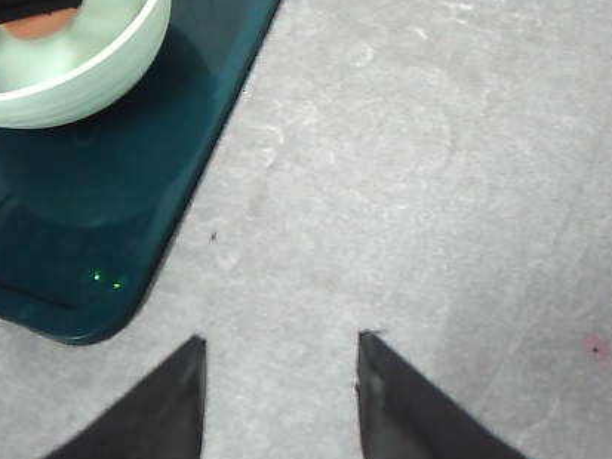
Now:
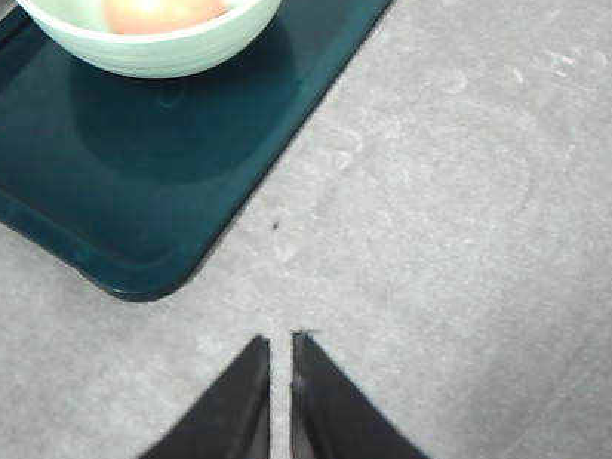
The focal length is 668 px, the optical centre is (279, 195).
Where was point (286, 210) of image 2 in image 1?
[221, 219]
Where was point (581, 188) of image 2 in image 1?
[502, 129]
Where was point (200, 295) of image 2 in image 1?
[153, 322]
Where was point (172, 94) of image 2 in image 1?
[88, 131]
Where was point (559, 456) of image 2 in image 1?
[529, 397]
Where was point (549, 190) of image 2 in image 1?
[471, 138]
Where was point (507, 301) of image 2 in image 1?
[451, 256]
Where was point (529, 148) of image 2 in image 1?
[445, 102]
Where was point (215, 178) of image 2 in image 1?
[145, 204]
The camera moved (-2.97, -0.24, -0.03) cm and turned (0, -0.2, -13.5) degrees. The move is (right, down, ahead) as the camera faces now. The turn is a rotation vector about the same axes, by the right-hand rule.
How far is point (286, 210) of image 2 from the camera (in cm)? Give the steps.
In image 1: (221, 219)
Lens distortion: small
With the camera's turn undone = (221, 219) rotated by (0, 0.2, 13.5) degrees = (219, 205)
Disparity in x = 219 - 286 = -67 px
Pixels from centre = 219 - 279 = -60 px
Depth = (focal length * move right - pixels from centre * move ahead) / disparity = (668 * (-2.97) - (-60) * (-0.03)) / (-67) = (-1983.96 - 1.8) / (-67) = -1985.76 / (-67) = 29.6 cm
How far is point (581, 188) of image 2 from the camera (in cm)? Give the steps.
In image 1: (502, 129)
Lens distortion: small
With the camera's turn undone = (502, 129) rotated by (0, 0.2, 13.5) degrees = (514, 183)
Disparity in x = 514 - 581 = -67 px
Pixels from centre = 514 - 279 = 235 px
Depth = (focal length * move right - pixels from centre * move ahead) / disparity = (668 * (-2.97) - 235 * (-0.03)) / (-67) = (-1983.96 - (-7.05)) / (-67) = -1976.91 / (-67) = 29.5 cm
